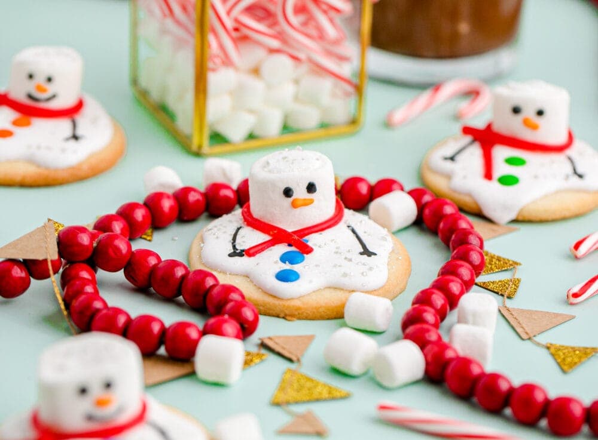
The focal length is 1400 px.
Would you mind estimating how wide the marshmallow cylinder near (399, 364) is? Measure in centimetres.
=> Somewhere near 1.3 centimetres.
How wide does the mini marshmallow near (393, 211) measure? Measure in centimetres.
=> It measures about 1.4 centimetres.
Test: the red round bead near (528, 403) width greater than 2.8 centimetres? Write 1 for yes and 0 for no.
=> 0
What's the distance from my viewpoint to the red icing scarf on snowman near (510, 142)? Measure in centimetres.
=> Its depth is about 52.7 centimetres.
